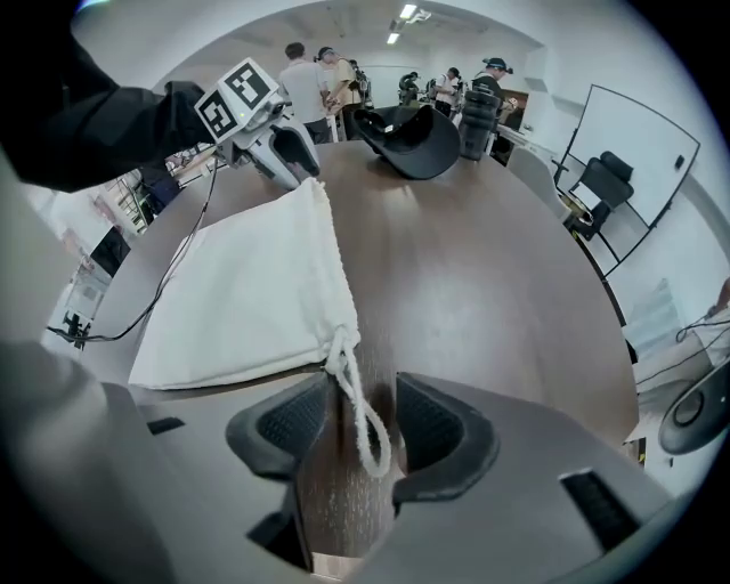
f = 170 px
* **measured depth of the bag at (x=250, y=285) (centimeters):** 14.9
